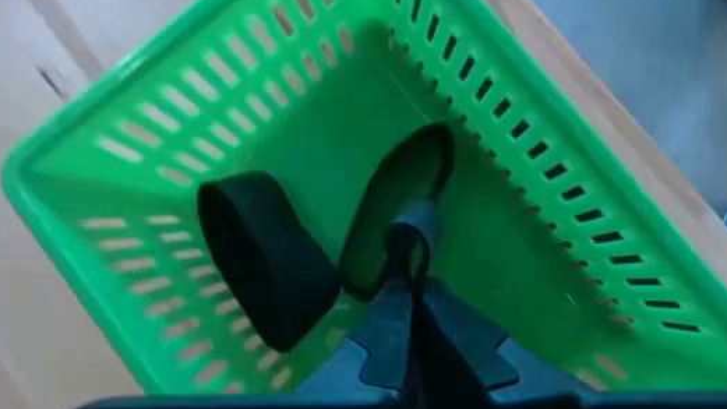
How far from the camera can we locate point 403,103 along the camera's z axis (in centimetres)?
15.2

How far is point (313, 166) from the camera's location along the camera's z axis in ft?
0.509

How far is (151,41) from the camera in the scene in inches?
4.19

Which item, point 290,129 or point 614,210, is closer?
point 614,210

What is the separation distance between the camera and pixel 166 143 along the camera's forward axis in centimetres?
13.0

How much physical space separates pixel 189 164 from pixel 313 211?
0.139 ft

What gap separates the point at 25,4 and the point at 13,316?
0.116m

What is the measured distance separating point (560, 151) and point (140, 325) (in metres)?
0.106

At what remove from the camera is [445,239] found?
148mm

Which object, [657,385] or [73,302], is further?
[73,302]

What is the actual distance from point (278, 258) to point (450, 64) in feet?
0.235

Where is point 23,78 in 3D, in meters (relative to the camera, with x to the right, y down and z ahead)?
(-0.127, -0.047, 0.172)

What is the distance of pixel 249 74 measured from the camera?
0.129 metres

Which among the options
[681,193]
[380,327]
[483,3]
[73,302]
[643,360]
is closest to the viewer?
[380,327]

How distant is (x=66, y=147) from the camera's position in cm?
10.9

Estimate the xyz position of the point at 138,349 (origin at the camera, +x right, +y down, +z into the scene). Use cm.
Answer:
(-5.0, 3.3, 10.1)

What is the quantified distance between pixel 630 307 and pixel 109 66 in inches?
7.54

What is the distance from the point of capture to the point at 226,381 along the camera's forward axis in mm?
116

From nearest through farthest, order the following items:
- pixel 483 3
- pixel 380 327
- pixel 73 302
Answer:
pixel 380 327, pixel 483 3, pixel 73 302

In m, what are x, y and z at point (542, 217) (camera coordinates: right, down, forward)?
(0.054, 0.004, 0.134)

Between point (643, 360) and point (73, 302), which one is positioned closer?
point (643, 360)

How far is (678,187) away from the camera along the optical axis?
143mm
